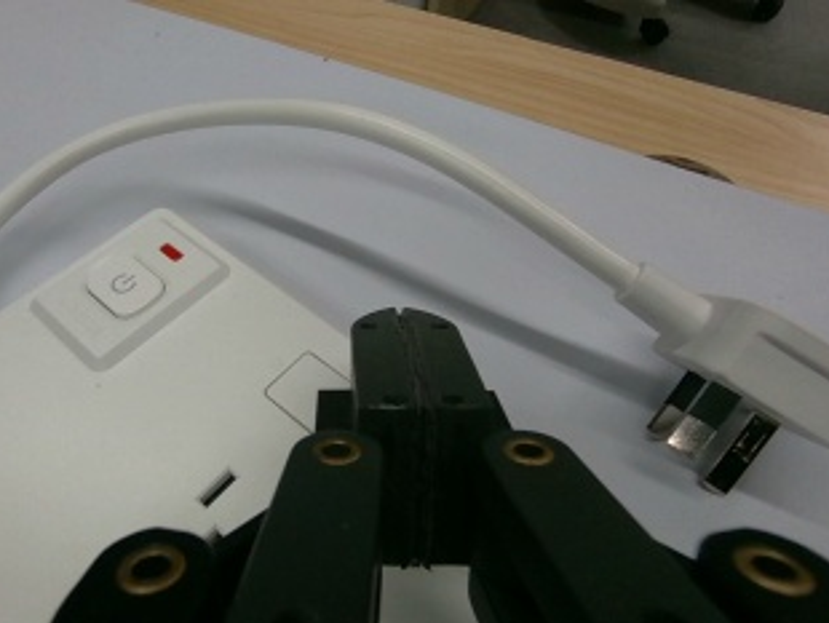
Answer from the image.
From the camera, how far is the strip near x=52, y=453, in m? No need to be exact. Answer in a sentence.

The strip near x=52, y=453 is at a depth of 0.11 m.

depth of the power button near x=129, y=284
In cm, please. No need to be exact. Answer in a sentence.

The z-distance from the camera to the power button near x=129, y=284 is 13 cm.

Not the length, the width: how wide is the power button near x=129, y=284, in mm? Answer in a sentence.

A gripper closing on the power button near x=129, y=284 needs an opening of about 13 mm.

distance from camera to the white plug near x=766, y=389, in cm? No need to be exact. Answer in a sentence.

The z-distance from the camera to the white plug near x=766, y=389 is 11 cm.

